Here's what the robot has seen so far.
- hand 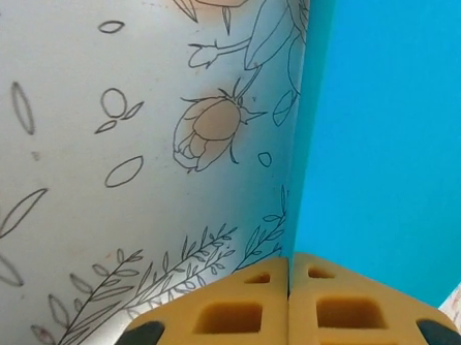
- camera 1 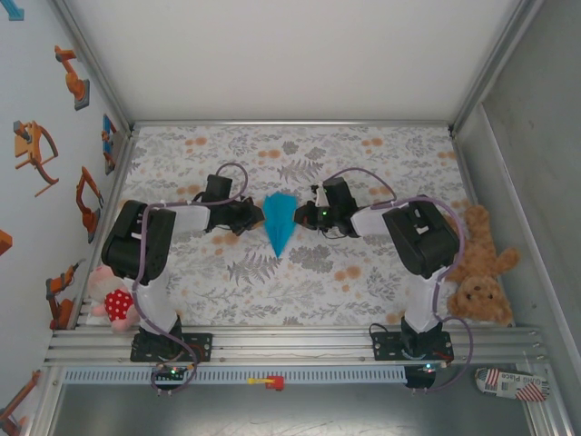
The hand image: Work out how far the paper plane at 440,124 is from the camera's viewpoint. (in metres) 0.102 metres.
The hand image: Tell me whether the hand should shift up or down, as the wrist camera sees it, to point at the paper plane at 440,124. Up.
